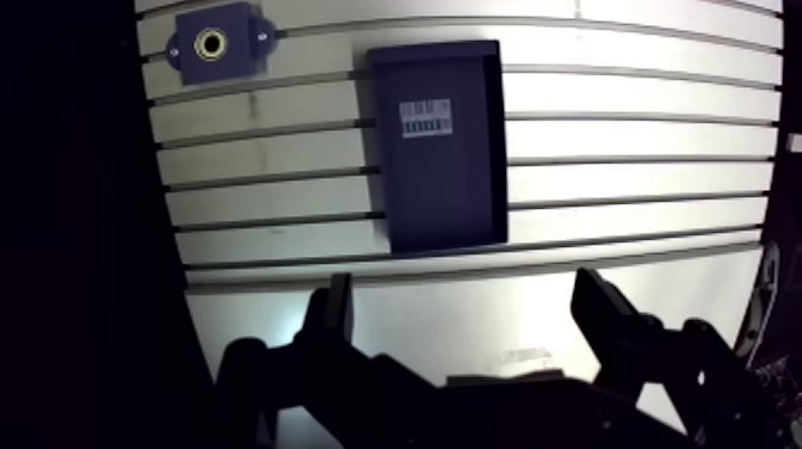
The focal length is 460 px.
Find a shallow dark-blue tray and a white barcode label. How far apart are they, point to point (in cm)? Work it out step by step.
Shallow dark-blue tray: pixel (442, 179), depth ≈ 47.1 cm
White barcode label: pixel (425, 117), depth ≈ 44.7 cm
Gap in the image plane ≈ 6.3 cm
Depth gap = 47.1 - 44.7 = 2.4 cm
Straight-line distance = √(gap in the image plane² + depth gap²) = √(6.3² + 2.4²) = 6.7 cm
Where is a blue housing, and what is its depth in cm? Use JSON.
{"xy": [215, 44], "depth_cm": 40.3}
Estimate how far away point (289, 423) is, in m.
0.599
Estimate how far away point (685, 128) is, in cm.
45.0
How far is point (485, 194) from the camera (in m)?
0.476
